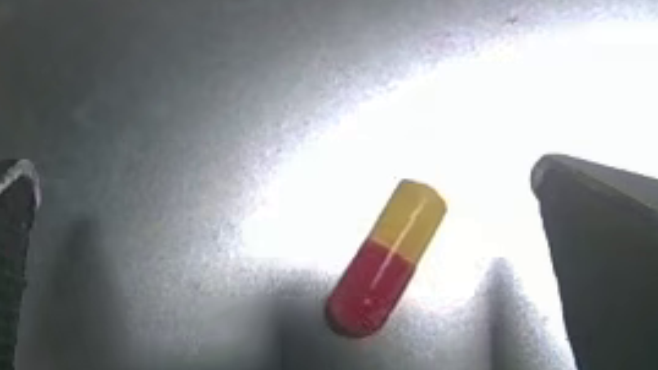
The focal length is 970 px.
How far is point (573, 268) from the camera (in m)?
0.104
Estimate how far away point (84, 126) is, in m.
0.130
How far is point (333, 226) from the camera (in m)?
0.122
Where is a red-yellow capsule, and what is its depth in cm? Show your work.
Pixel: (387, 256)
Edge pixels: (341, 335), (432, 187)
Apparent span = sqrt((432 - 341)^2 + (335 - 187)^2) = 174 px
Physical span ≈ 2.1 cm
Depth = focal length * physical span / apparent span = 970 * 2.1 / 174 = 11.7 cm
